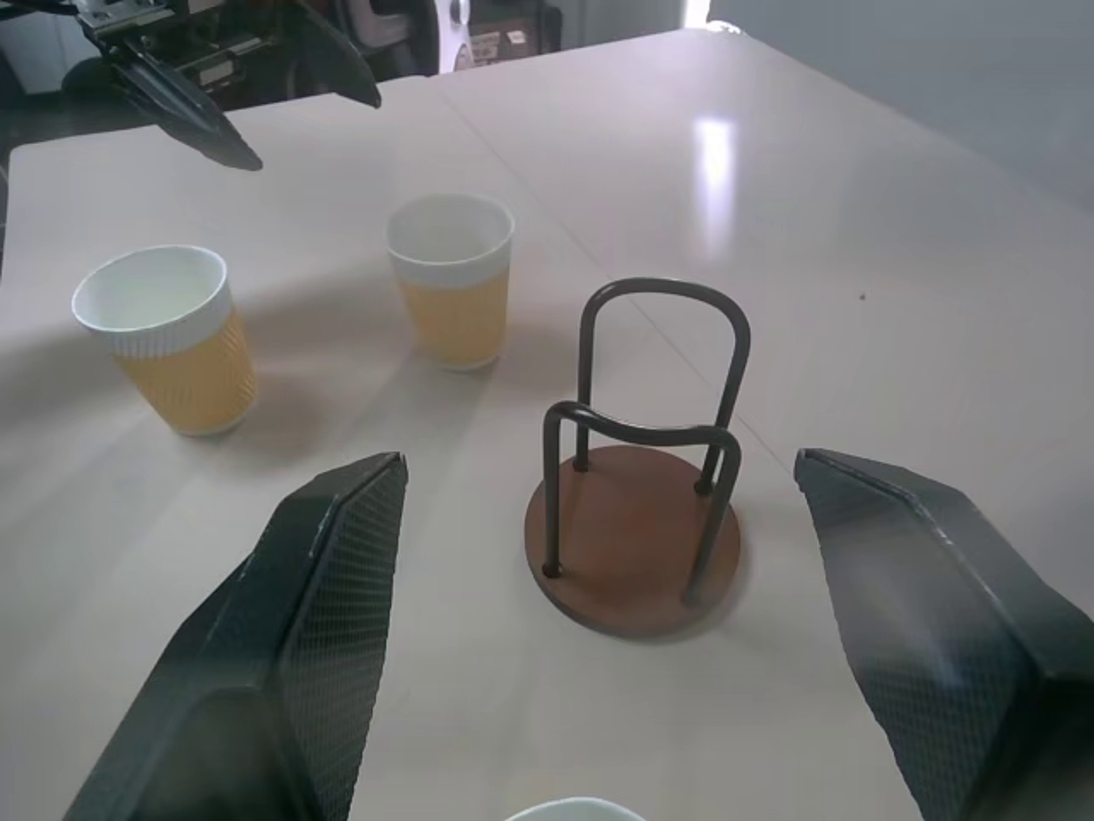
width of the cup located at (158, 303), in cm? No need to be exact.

Best guess: 7 cm.

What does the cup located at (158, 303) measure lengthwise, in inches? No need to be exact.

Probably 4 in.

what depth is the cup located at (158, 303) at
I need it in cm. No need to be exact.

About 35 cm.

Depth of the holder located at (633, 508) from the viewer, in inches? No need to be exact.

About 13 in from the camera.

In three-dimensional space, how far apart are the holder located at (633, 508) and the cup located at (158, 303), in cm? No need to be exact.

About 27 cm.

